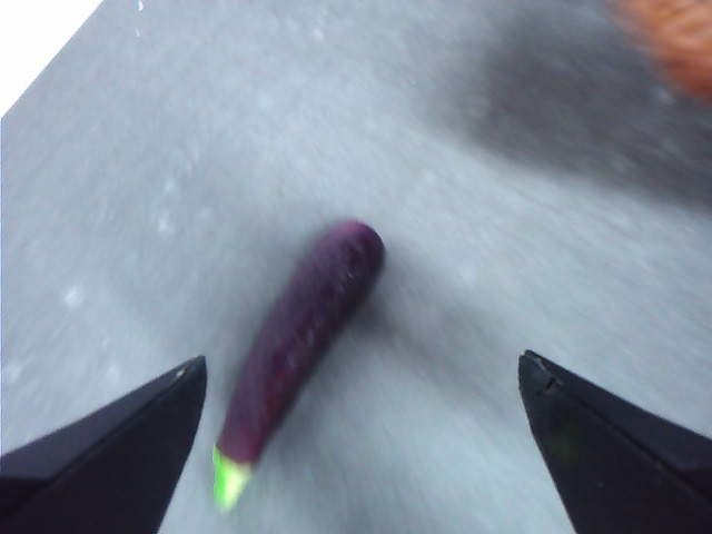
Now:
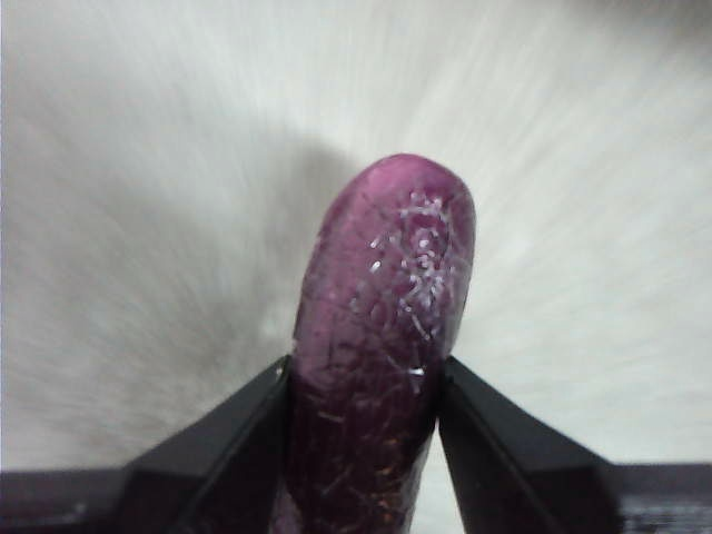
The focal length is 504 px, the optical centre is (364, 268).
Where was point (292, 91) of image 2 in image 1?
[339, 181]
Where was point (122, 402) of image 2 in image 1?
[225, 351]
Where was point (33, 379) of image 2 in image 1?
[184, 335]
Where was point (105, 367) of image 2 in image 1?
[220, 330]
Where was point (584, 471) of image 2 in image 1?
on the gripper
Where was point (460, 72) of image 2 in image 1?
[437, 167]
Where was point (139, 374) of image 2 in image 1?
[236, 336]
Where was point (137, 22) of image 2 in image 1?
[265, 149]
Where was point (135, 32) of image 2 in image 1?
[263, 154]
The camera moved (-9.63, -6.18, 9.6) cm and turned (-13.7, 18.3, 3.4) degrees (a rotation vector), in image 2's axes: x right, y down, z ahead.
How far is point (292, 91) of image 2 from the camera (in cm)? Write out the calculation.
Match in image 1: (339, 181)
Lens distortion: small
With the camera's turn undone = (339, 181) rotated by (13.7, -18.3, -3.4) degrees = (149, 43)
Parallax in x = 149 - 292 = -143 px
Pixels from centre = 149 - 364 = -215 px
Depth = (focal length · move right - pixels from centre · move ahead) / parallax = (504 · (-9.63) - (-215) · 9.6) / (-143) = (-4853.52 - (-2064)) / (-143) = -2789.52 / (-143) = 19.5 cm
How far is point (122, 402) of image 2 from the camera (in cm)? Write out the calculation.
Match in image 1: (225, 351)
Lens distortion: small
With the camera's turn undone = (225, 351) rotated by (13.7, -18.3, -3.4) degrees = (33, 247)
Parallax in y = 247 - 402 = -155 px
Pixels from centre = 247 - 268 = -21 px
Depth = (focal length · move down - pixels from centre · move ahead) / parallax = (504 · (-6.18) - (-21) · 9.6) / (-155) = (-3114.72 - (-201.6)) / (-155) = -2913.12 / (-155) = 18.8 cm
